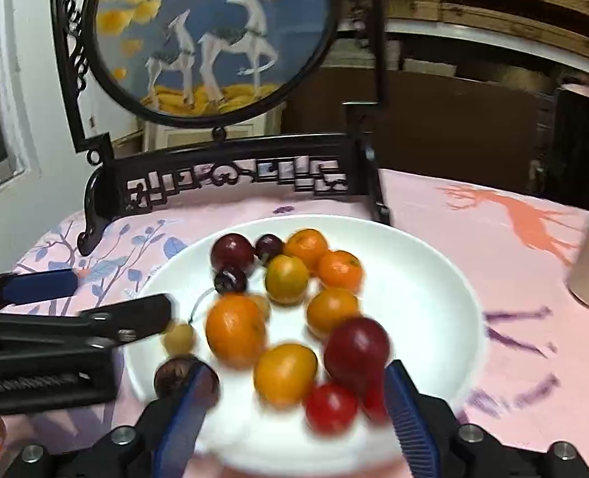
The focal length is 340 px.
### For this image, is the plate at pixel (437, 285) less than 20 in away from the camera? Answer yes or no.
yes

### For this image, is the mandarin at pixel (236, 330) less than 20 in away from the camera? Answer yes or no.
yes

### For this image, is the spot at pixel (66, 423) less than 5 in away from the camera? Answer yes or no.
no

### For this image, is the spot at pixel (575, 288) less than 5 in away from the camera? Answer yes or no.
no

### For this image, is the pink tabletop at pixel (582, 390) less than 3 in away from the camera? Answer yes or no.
no

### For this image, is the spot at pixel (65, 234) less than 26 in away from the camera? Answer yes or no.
yes

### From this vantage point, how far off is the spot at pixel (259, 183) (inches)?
about 18.4 in

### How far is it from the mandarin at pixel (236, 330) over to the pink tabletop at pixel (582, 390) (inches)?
about 10.2 in

